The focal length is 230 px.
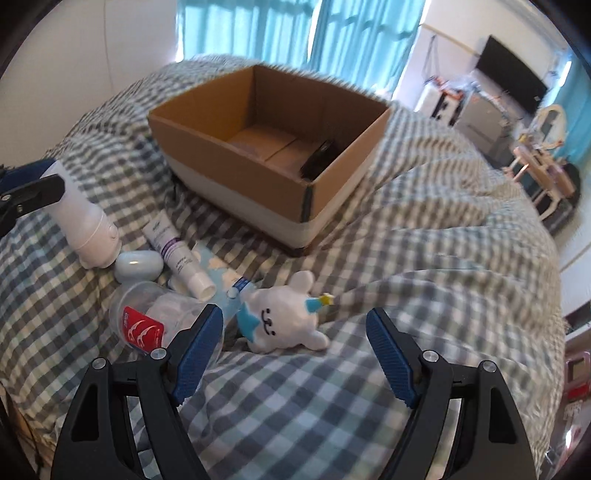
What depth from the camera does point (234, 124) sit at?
12.30 inches

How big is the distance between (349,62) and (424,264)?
237.4 centimetres

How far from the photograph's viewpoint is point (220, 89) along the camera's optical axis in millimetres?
246

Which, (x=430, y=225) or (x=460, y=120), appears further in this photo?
(x=460, y=120)

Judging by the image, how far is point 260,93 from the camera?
29.7 cm

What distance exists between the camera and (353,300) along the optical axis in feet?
0.58

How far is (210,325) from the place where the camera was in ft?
0.30

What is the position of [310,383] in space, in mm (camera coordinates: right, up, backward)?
(8, -73, -107)

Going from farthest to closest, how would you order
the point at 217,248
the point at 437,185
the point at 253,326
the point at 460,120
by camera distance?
the point at 460,120 → the point at 437,185 → the point at 217,248 → the point at 253,326

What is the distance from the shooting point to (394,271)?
0.20 metres

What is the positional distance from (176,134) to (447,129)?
56.5 cm

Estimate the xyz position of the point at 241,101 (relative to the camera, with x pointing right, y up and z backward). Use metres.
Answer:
(-0.083, 0.224, -0.291)

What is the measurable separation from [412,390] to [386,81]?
247.8cm

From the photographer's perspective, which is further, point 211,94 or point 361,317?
point 211,94

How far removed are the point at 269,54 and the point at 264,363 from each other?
1837mm

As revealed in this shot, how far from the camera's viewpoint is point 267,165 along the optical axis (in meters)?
0.14

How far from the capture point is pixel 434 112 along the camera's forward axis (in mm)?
1290

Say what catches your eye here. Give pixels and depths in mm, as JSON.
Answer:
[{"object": "white tube", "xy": [176, 251], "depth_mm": 181}, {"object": "small pale case", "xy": [139, 266], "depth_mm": 165}, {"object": "rumpled checked duvet", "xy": [425, 222], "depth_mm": 254}, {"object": "red label", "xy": [148, 325], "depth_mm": 120}, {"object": "white plush toy", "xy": [281, 314], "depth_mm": 143}]
